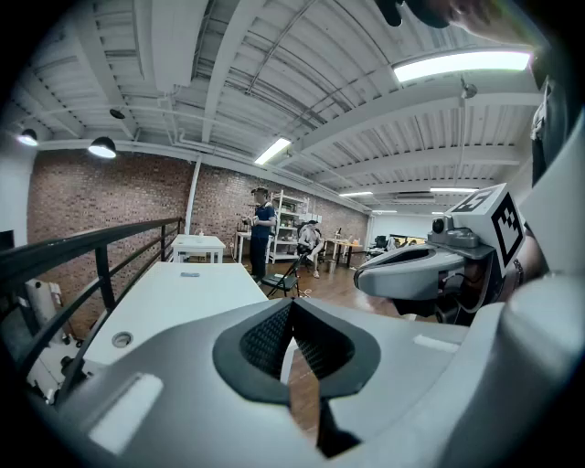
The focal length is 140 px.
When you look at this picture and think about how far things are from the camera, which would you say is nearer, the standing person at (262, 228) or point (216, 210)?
the standing person at (262, 228)
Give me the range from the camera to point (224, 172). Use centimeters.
325.4 cm
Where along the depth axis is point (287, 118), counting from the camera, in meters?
2.087 m
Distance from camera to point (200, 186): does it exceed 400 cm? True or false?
false
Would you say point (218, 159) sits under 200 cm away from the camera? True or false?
false
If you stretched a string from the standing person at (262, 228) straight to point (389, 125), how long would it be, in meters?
2.724 m
